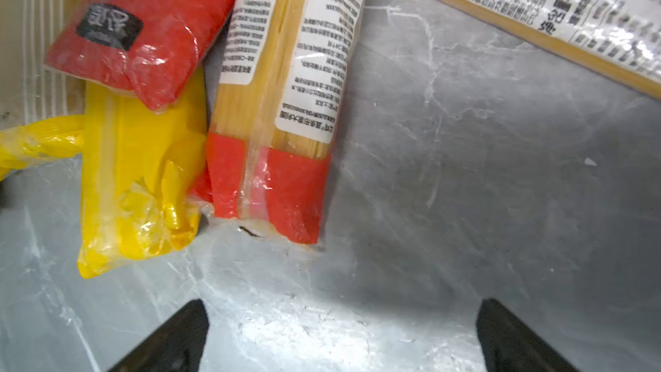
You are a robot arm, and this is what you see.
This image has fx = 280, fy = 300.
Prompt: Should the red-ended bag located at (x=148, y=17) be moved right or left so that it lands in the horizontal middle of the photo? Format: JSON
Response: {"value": "right"}

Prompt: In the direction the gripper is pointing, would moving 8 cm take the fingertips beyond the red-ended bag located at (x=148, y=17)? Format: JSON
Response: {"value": false}

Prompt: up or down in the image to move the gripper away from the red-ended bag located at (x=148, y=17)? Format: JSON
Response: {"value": "down"}

